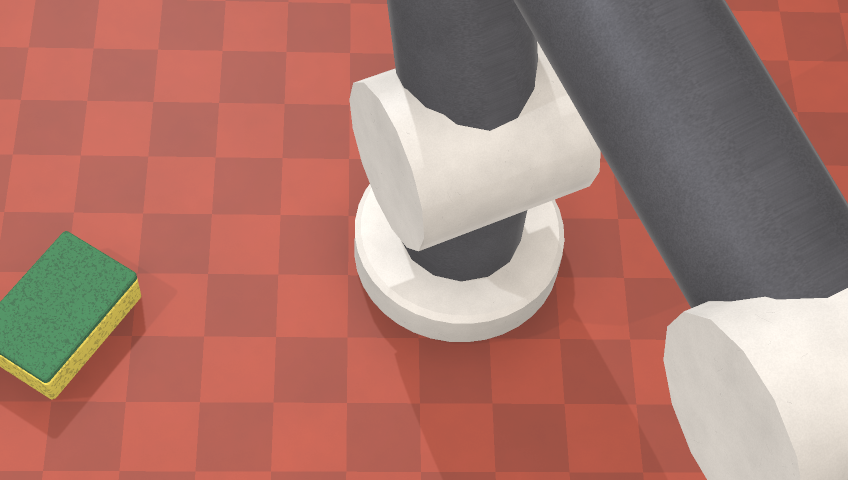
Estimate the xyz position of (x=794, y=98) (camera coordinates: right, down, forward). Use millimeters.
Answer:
(279, -107, 1115)

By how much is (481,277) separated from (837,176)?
0.953 ft

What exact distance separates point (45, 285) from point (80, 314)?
32mm

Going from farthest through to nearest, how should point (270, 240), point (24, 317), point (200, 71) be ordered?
1. point (200, 71)
2. point (270, 240)
3. point (24, 317)

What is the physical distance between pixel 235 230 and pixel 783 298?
49.4 cm

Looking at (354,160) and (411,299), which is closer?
(411,299)

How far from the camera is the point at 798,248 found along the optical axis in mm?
629

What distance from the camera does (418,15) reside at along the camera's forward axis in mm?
808

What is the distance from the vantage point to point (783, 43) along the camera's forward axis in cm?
114.1

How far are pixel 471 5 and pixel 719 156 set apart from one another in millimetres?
208

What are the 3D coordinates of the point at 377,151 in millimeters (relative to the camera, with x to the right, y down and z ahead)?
(-28, -54, 898)

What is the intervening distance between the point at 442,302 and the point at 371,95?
0.558 ft

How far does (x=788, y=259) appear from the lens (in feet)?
2.066

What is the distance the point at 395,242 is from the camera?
99.3cm

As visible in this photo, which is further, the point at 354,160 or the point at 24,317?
the point at 354,160

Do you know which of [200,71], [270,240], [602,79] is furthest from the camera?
[200,71]

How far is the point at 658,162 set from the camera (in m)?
0.650

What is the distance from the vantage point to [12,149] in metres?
1.056

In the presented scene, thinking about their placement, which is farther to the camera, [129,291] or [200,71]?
[200,71]

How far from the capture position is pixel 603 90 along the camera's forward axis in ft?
2.166

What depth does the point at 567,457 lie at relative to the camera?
3.144ft

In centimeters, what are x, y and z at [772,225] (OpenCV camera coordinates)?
(14.9, -0.6, 63.2)

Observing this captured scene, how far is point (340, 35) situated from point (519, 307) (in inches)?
10.95
